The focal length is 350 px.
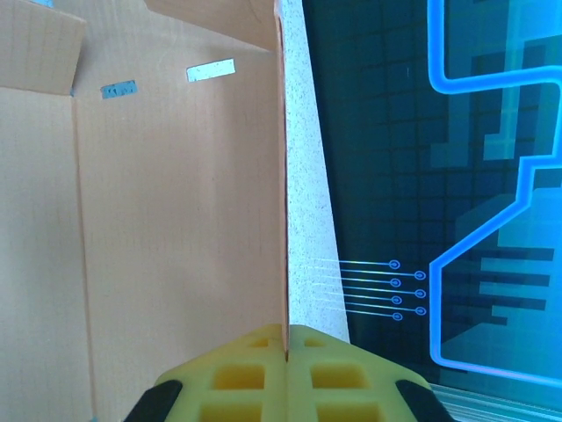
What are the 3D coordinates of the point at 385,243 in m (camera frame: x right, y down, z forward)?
(0.165, 0.047, 0.551)

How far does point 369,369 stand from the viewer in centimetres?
6.7

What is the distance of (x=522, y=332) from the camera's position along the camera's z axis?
1.733 ft

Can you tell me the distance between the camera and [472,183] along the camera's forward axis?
1.510ft

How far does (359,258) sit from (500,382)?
326 mm

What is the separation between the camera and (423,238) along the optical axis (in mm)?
521

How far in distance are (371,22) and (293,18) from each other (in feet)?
0.33

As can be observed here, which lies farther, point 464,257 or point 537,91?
point 464,257

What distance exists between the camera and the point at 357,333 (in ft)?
2.16

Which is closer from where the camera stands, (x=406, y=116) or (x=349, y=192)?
(x=406, y=116)

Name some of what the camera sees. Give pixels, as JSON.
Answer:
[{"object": "upright panel", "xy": [176, 219]}]

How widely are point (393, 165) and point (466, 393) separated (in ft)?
1.47

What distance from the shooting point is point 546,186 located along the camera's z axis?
42.9cm

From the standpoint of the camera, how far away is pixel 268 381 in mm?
64

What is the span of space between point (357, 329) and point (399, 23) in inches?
20.09

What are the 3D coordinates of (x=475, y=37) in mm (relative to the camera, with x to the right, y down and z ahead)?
(221, -203, 389)

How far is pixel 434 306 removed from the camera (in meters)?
0.57

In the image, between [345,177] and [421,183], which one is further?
[345,177]
